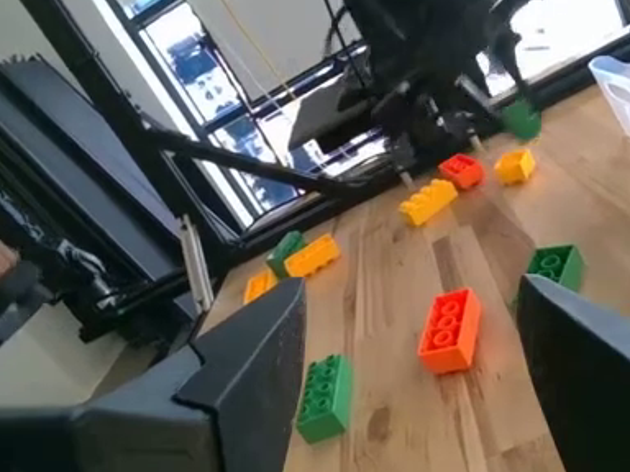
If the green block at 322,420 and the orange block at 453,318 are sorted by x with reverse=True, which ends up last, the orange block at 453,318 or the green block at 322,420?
the green block

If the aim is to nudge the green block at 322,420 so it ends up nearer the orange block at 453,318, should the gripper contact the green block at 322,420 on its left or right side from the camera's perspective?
left

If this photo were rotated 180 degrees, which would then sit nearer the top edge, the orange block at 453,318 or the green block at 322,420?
the green block

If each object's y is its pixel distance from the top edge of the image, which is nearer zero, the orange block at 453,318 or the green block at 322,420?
the orange block

